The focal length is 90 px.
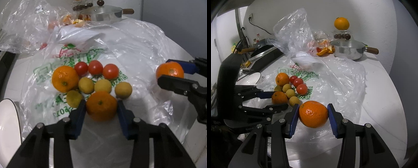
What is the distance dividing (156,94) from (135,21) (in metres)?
0.159

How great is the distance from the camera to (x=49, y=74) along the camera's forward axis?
171mm

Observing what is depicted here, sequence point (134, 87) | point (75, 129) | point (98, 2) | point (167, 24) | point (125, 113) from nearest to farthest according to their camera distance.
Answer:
point (75, 129), point (125, 113), point (134, 87), point (98, 2), point (167, 24)

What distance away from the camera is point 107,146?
10.0cm

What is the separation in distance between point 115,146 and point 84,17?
0.377 metres

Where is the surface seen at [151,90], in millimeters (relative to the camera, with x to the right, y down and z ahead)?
(82, 12, 139)

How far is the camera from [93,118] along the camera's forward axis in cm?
10.5

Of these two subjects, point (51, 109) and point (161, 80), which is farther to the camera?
point (51, 109)

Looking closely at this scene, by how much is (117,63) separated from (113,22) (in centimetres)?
20.1

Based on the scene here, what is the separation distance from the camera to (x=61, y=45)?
14.7cm

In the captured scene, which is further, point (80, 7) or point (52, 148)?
point (80, 7)

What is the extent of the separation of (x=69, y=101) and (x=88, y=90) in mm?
34

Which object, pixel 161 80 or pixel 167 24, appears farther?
pixel 167 24

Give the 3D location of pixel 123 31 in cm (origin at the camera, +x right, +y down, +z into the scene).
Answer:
(4.0, -10.4, 15.6)

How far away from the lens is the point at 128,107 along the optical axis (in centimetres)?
13.0

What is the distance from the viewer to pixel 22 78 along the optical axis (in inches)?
7.26

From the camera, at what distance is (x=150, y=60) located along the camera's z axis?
6.52 inches

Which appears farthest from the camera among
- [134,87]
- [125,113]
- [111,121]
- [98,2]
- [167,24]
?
[167,24]

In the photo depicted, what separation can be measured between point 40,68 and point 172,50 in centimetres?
34.5

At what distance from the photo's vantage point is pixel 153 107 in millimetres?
124

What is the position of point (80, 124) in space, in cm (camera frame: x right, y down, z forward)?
(-2.2, 4.0, 8.2)

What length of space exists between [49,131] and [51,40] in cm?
14.9

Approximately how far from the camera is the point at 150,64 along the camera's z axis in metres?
0.162
